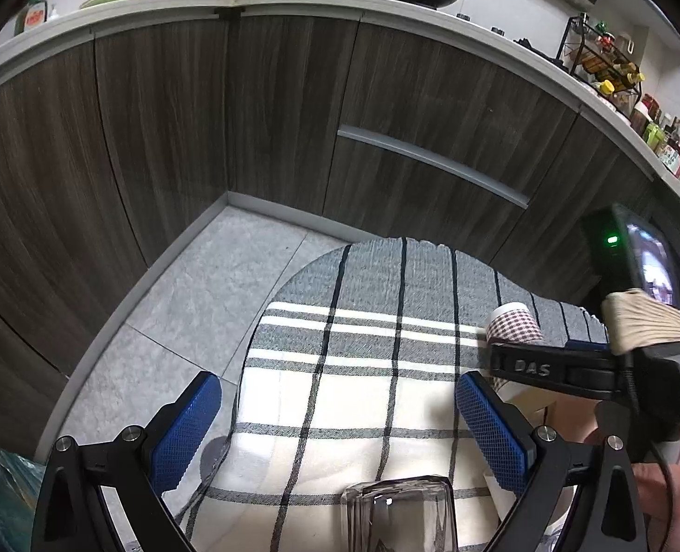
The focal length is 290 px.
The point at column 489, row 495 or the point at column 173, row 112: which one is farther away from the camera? the point at column 173, row 112
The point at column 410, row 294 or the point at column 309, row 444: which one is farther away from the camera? the point at column 410, row 294
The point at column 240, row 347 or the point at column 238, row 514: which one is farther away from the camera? the point at column 240, row 347
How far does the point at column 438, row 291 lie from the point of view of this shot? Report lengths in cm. around 29.5 cm
